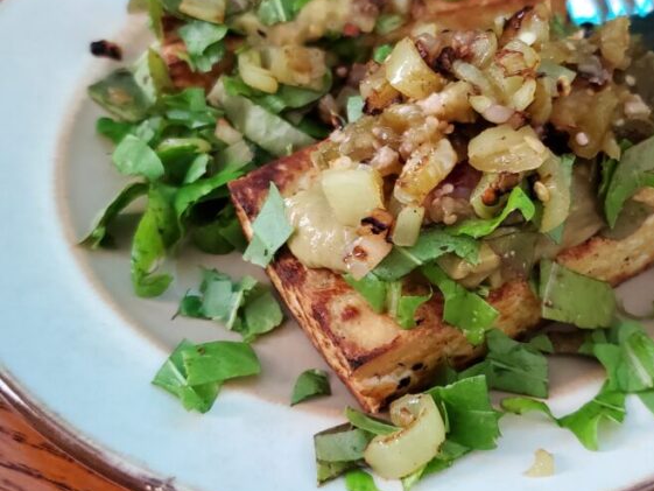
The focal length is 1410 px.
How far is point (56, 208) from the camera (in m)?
0.336
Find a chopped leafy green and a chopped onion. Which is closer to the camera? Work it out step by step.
Chopped leafy green: pixel (153, 243), depth ≈ 33.6 cm
Chopped onion: pixel (407, 439), depth ≈ 28.6 cm
Depths: 28.6 < 33.6
Answer: chopped onion
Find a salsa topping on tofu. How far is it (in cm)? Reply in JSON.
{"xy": [492, 153], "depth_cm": 30.4}
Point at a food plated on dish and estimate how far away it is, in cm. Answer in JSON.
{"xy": [406, 159], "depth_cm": 30.9}
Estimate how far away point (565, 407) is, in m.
0.304
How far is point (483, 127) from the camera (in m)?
0.312
